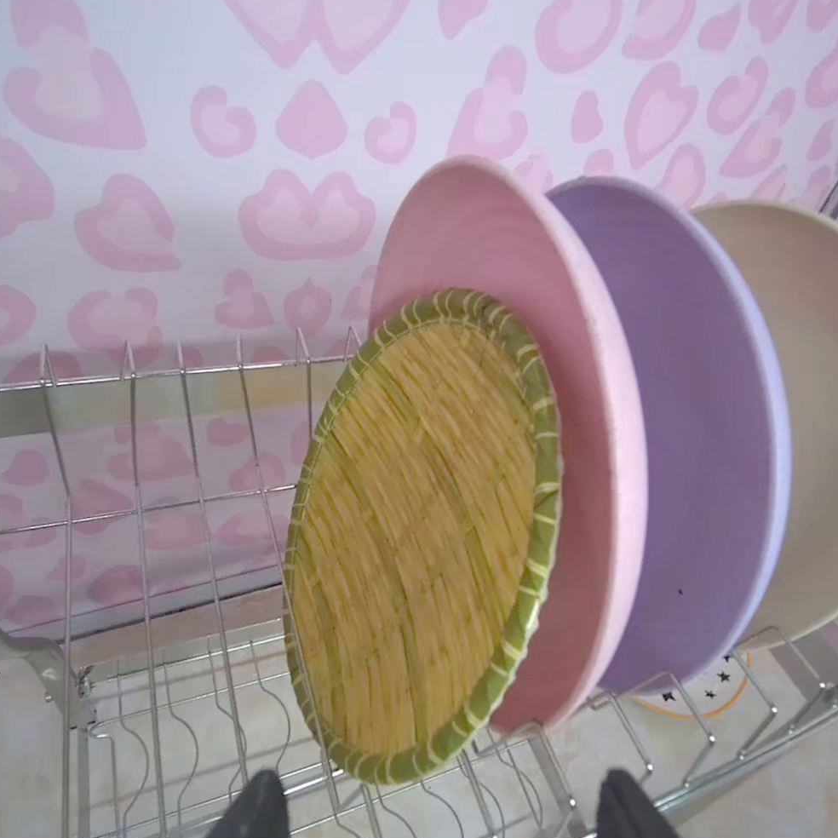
- What lateral correction lines the TCP up with the pink plate located at (478, 232)?
- 1.4 centimeters to the right
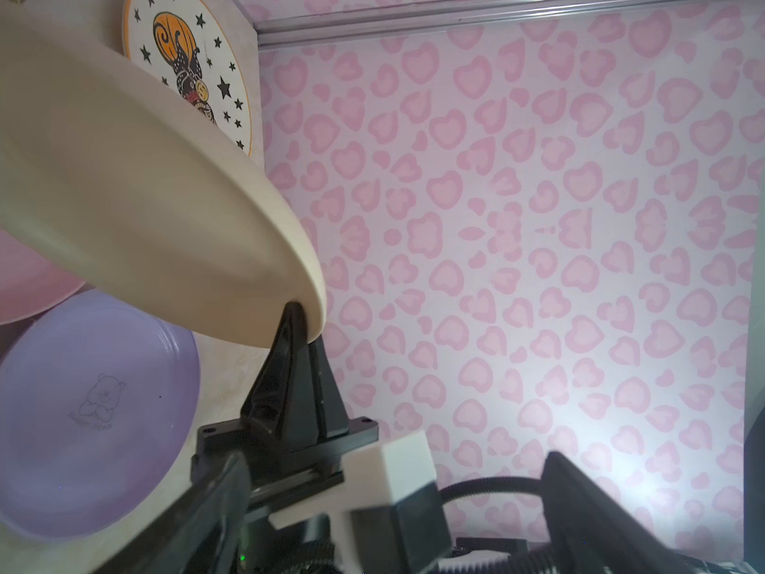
- What lateral correction lines the TCP up with the lilac plate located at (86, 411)?
- 27.9 centimeters to the left
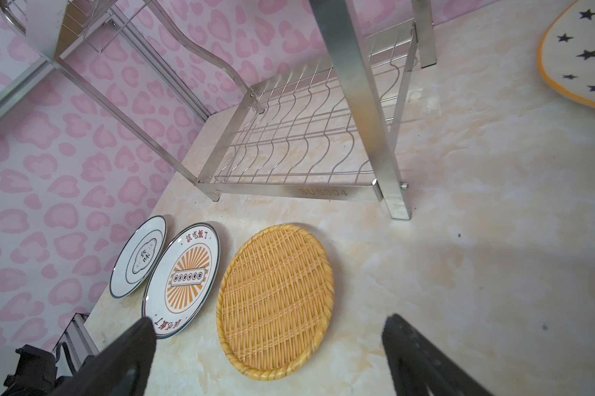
- What lateral correction lines the TCP up with the yellow woven plate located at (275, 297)?
- 0.9 centimeters to the right
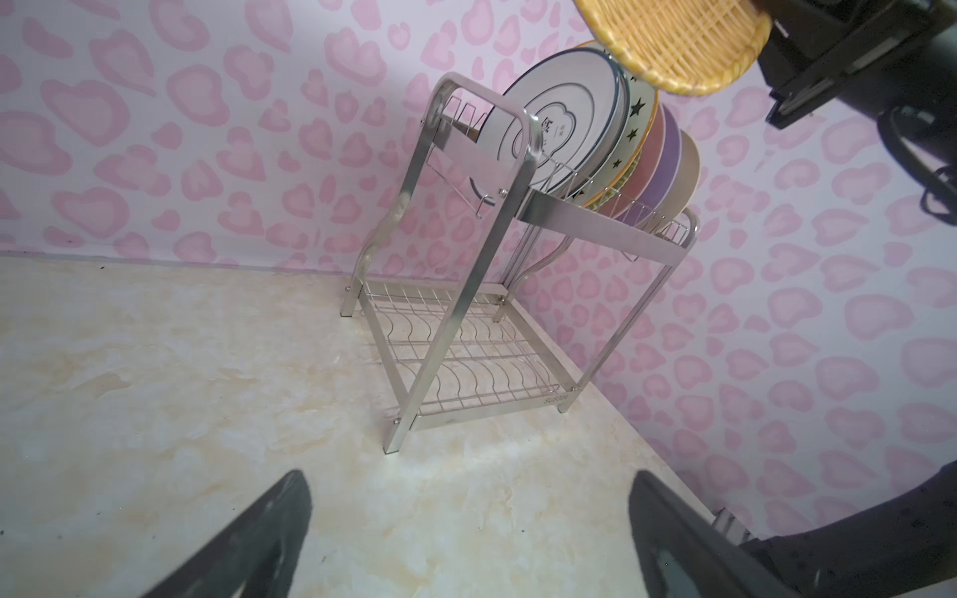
- What lateral correction lines the TCP up with the yellow woven plate located at (689, 44)?
- 12.8 centimeters to the right
